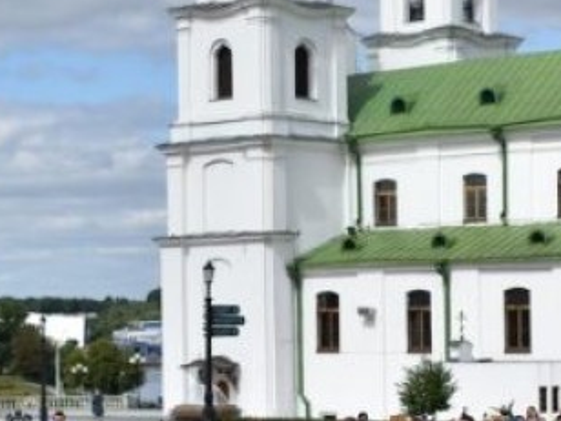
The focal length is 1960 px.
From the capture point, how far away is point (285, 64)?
230 feet

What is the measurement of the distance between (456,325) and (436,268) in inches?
85.5

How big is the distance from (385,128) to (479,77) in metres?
4.07

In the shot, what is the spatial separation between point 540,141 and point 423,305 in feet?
23.9

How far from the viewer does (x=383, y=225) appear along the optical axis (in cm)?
7155

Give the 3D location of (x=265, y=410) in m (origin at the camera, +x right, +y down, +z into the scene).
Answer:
(-0.54, 7.06, 69.22)

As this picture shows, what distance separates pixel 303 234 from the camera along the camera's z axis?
70813 mm

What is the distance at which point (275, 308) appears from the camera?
69.1m

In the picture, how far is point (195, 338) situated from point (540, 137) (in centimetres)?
1427

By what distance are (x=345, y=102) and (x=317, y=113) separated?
1.77 m

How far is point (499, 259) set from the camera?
65489 mm

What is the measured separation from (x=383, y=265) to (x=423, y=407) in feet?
29.1

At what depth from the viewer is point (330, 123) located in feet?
237

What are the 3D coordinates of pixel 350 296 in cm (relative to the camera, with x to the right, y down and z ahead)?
(245, 299, 6855)

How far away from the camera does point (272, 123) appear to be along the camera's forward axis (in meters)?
69.8

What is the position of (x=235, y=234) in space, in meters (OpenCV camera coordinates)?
(-1.59, 0.84, 70.07)

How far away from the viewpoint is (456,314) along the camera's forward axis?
217 feet

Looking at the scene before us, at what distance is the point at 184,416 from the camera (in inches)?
1104
